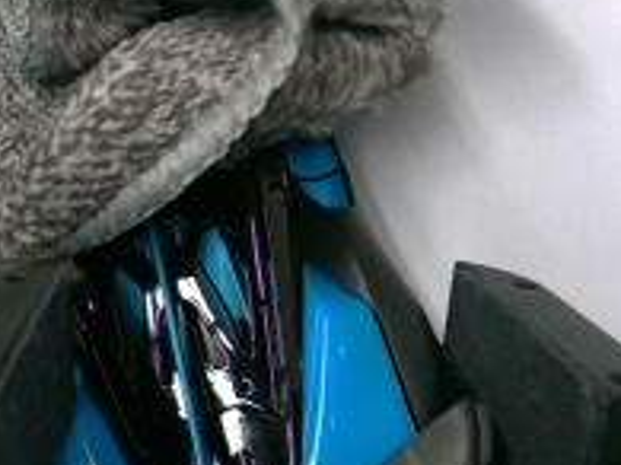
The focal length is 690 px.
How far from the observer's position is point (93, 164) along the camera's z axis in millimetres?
92

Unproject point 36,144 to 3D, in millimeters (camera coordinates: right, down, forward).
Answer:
(-40, -13, 96)

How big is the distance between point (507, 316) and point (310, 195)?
33 mm

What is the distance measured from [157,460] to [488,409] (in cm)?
3.9

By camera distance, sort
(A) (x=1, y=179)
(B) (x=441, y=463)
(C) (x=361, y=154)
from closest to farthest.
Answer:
(B) (x=441, y=463) → (A) (x=1, y=179) → (C) (x=361, y=154)

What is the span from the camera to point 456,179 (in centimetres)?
14.0

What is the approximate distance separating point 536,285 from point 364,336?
0.021 m

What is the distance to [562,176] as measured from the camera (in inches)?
5.38

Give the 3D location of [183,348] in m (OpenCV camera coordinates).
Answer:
(-0.016, 0.015, 0.086)

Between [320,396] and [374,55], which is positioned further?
[374,55]

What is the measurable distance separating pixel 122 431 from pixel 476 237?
0.077m

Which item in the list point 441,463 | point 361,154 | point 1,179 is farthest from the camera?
point 361,154

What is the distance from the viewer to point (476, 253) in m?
0.131

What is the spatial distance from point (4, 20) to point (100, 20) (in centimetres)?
2.3

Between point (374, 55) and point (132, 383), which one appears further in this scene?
point (374, 55)

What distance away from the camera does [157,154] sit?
3.65 inches

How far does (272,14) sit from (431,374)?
52mm

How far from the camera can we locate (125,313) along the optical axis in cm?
9.0

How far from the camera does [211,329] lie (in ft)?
0.287

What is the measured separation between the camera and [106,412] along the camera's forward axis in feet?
0.267

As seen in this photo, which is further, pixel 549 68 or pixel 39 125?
pixel 549 68

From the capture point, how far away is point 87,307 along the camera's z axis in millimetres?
91

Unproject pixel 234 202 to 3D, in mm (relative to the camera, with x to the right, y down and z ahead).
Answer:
(-11, -4, 98)
